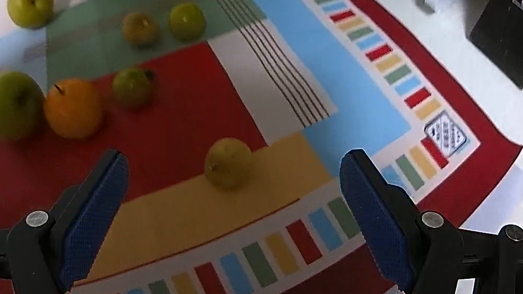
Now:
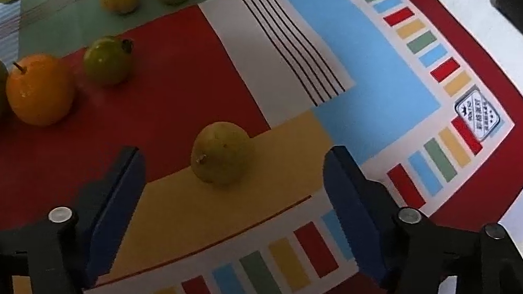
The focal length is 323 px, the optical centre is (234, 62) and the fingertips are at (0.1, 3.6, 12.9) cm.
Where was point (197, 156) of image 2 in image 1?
[209, 164]
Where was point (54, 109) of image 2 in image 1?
[87, 125]
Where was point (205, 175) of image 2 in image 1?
[215, 180]
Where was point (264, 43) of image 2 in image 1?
[262, 75]
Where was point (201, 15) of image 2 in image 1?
[210, 50]
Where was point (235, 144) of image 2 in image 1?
[240, 156]
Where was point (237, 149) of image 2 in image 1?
[241, 160]
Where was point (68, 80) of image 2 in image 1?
[99, 102]
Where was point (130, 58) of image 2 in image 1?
[152, 85]
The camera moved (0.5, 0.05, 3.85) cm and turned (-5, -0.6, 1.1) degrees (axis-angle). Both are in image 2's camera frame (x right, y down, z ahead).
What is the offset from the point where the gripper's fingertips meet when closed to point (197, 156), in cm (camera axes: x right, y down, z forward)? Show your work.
Same point in image 1: (209, 164)
Lens distortion: too large to triangulate
Depth ≈ 13.0 cm
Right of the camera ≈ -1.6 cm
Down from the camera ≈ 4.0 cm
From the fingertips = (right, down, depth) - fingertips = (-1.6, 4.0, 13.0) - (0.1, 3.6, 12.9) = (-1.7, 0.4, 0.1) cm
Between the fingers? yes
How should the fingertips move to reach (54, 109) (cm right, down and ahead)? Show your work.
Same point in image 1: (87, 125)
Lens distortion: too large to triangulate
Depth ≈ 14.6 cm
Right of the camera ≈ -9.3 cm
Down from the camera ≈ 2.4 cm
From the fingertips = (right, down, depth) - fingertips = (-9.3, 2.4, 14.6) - (0.1, 3.6, 12.9) = (-9.4, -1.2, 1.7) cm
Between the fingers? no
